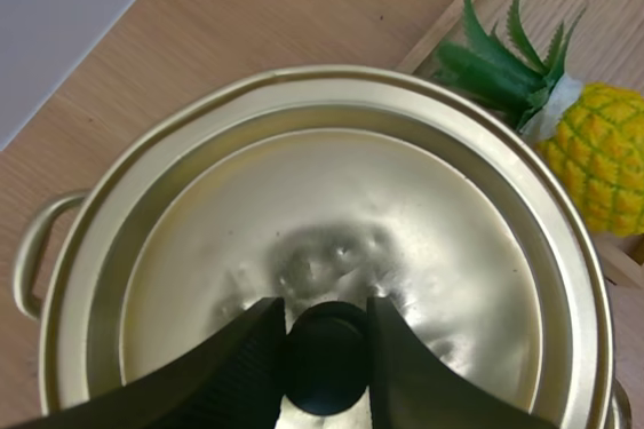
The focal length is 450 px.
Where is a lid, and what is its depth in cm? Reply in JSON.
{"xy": [311, 185], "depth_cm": 14.4}
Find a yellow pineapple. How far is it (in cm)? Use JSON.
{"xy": [626, 160], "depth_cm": 17.5}
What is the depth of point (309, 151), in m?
0.14
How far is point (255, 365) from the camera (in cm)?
10.1
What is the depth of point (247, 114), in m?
0.14
